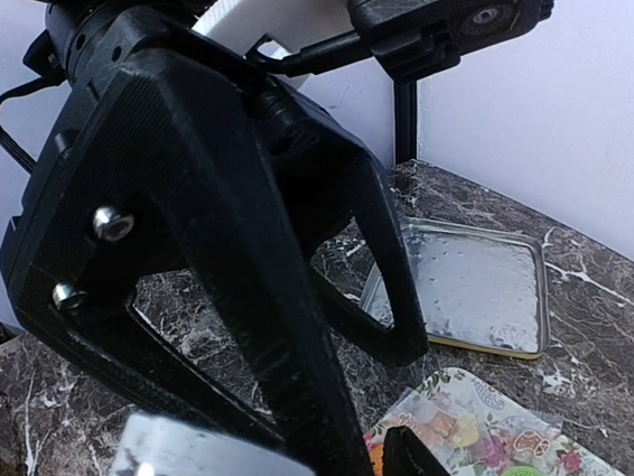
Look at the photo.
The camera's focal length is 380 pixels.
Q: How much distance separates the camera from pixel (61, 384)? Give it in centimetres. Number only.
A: 30.3
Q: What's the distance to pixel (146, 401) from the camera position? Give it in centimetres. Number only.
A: 6.4
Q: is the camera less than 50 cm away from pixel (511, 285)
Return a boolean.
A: True
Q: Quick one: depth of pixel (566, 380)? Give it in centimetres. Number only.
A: 26.8
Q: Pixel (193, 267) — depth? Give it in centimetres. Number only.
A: 5.3
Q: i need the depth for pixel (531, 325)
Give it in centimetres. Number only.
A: 32.0
